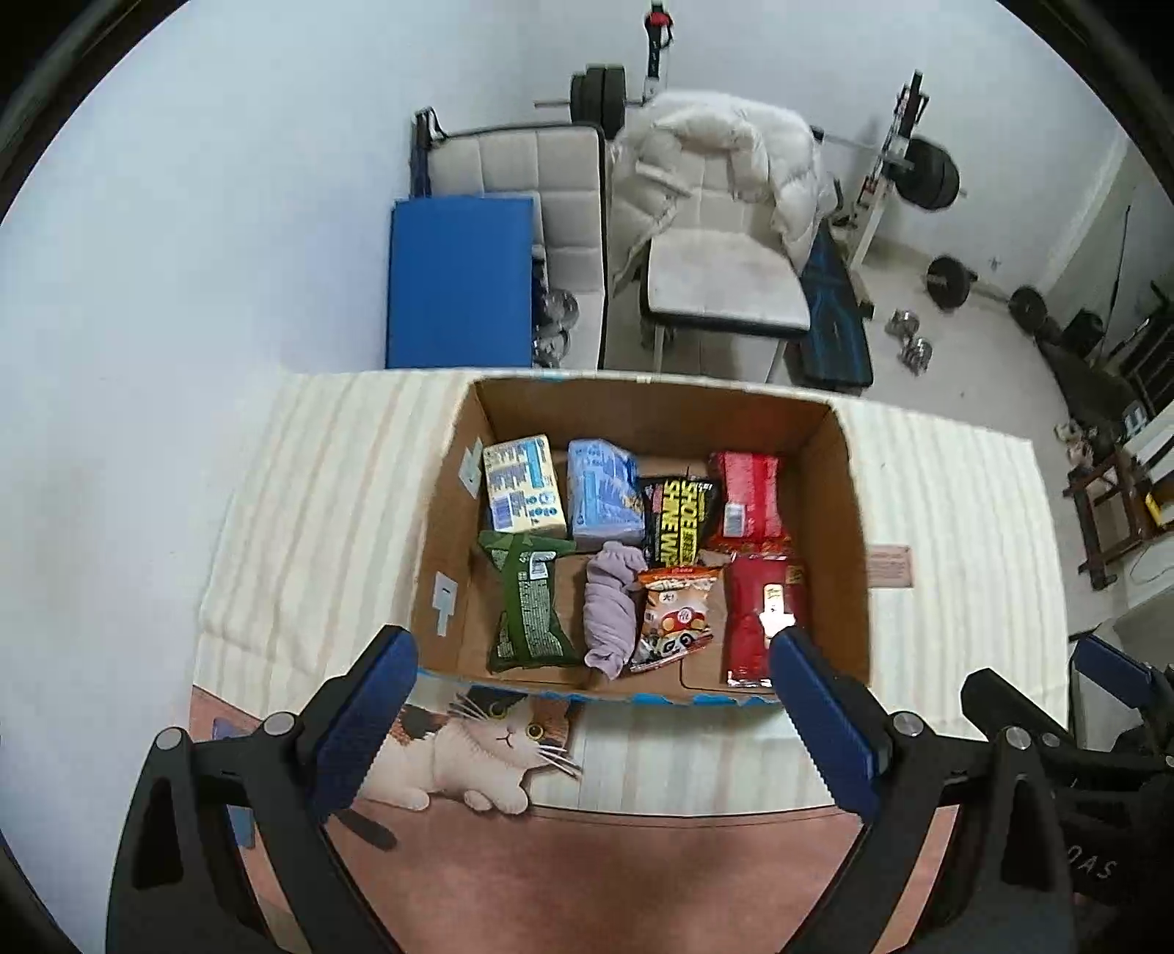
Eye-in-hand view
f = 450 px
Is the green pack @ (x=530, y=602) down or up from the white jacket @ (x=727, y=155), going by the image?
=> down
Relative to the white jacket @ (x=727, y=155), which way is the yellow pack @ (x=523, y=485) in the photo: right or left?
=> left
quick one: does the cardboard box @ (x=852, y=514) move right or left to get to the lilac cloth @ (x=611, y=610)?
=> left
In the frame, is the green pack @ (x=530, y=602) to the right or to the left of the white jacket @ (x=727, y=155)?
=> left
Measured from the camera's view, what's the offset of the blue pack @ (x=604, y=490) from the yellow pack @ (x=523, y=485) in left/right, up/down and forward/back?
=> right by 7.0cm, down by 0.4cm and forward by 0.4cm
